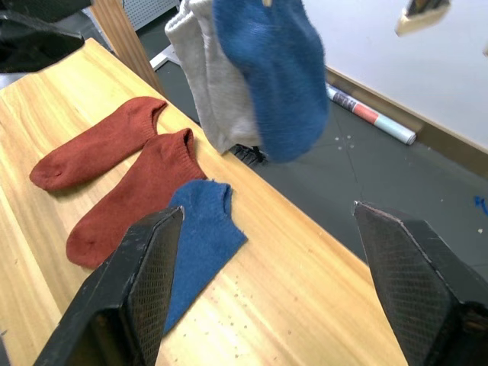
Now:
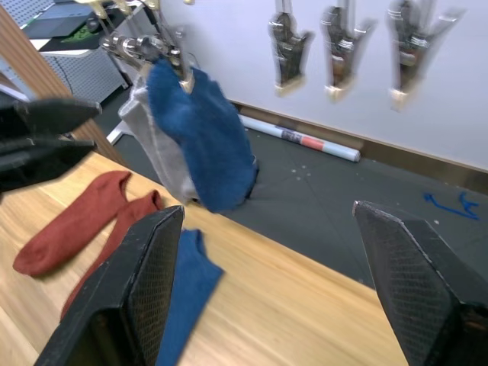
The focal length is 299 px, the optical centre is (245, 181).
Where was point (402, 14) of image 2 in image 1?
out of view
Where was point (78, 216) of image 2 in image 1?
[102, 138]
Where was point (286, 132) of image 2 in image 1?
[339, 95]
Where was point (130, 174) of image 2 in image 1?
[165, 104]
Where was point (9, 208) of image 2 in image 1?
[36, 112]
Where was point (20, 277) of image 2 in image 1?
[35, 189]
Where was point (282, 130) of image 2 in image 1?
[336, 92]
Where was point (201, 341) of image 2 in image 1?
[206, 306]
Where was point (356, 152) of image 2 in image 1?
[411, 133]
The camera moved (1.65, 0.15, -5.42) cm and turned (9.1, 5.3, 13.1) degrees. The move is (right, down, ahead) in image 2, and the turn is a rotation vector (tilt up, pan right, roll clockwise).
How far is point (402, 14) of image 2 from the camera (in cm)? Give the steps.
Same point in image 1: out of view, so can't triangulate
Depth by eye: about 15.2 cm
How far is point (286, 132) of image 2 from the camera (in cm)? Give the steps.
Same point in image 1: (339, 95)
Lens distortion: small
Without the rotation = (339, 95) rotated by (-9.1, -5.3, -13.1) degrees = (292, 131)
Disparity in x = 292 - 286 = 6 px, too small to triangulate
Depth by eye: about 128.2 cm
